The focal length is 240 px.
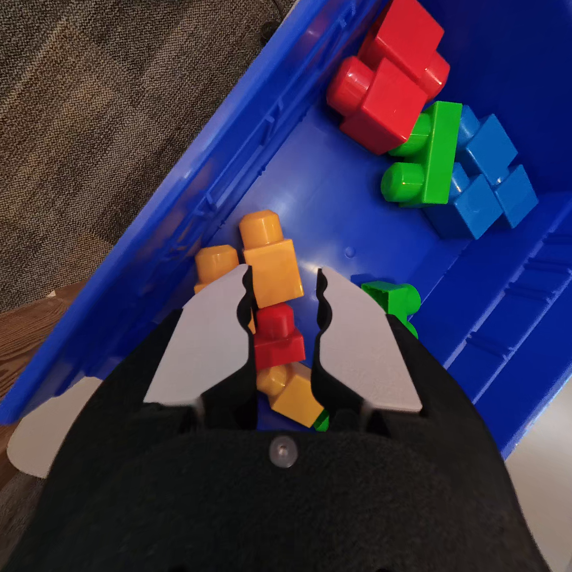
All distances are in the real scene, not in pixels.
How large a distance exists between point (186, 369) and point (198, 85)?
100.1 cm

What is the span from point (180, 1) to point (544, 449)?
132.8 centimetres

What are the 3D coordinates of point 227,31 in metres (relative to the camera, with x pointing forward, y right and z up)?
(0.760, -0.186, 0.807)

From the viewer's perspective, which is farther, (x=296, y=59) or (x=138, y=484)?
(x=296, y=59)

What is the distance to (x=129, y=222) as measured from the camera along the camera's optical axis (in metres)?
0.81

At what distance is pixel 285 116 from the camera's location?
0.12 m

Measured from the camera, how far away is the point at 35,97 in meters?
0.69

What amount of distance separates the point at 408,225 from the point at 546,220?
98mm

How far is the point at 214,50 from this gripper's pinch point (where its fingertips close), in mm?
990

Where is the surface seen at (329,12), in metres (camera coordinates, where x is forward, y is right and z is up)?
(0.079, 0.014, 0.090)

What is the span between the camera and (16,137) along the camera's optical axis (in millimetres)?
696

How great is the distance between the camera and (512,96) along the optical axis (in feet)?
0.51

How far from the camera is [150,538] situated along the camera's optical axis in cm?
3.9

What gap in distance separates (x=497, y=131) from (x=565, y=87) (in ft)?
0.11

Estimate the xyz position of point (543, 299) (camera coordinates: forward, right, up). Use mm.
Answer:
(160, 171, -9)

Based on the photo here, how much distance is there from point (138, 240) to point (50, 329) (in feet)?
1.76

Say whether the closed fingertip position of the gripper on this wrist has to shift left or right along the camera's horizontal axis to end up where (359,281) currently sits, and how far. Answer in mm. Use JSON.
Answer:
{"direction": "right", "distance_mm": 63}

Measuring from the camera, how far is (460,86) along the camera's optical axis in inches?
6.63

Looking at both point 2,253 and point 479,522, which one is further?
point 2,253

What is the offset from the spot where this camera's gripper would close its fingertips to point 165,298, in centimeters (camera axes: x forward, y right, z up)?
(1.4, -7.8, -1.8)

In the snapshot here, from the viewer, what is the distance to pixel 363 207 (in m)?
0.19

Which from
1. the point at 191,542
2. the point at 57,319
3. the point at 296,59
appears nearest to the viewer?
the point at 191,542

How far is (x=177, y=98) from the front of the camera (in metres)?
0.77

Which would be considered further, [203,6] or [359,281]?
[203,6]

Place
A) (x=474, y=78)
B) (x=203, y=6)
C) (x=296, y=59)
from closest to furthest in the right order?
(x=296, y=59), (x=474, y=78), (x=203, y=6)

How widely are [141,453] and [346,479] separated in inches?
1.69

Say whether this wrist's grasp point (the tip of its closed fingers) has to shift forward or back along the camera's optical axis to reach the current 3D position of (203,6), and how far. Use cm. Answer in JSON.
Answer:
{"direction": "forward", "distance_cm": 59.0}
